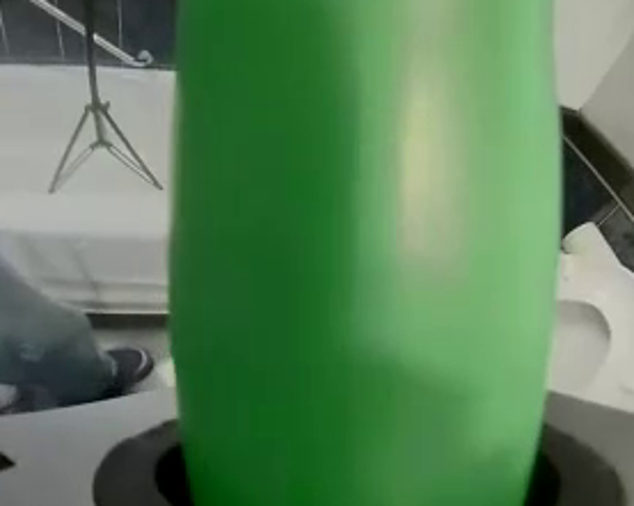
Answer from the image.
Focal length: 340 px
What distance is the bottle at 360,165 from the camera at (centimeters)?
4.3 cm

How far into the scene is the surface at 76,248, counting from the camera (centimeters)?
77.7 cm

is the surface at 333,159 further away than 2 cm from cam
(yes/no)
yes

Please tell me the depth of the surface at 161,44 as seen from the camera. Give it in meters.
1.026 m

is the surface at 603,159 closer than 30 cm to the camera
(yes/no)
no

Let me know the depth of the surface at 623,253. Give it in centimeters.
54.0 cm

